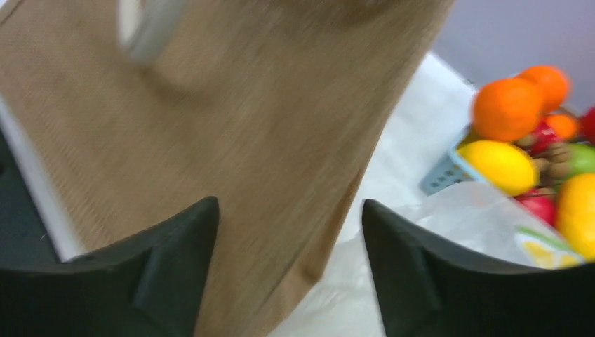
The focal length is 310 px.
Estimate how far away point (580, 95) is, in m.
0.503
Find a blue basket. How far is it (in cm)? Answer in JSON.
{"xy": [451, 172], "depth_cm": 37.1}
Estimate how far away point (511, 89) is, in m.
0.344
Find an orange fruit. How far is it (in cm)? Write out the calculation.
Position in the image: (506, 105)
Opposite edges: (507, 78), (507, 141)
Apparent size = 141 - 78 = 63 px
Actual size ≈ 7.2 cm
Depth = focal length · actual size / apparent size = 310 · 7.2 / 63 = 35.4 cm
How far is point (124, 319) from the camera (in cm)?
6.7
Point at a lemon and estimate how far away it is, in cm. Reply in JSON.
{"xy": [502, 163], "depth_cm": 34.5}
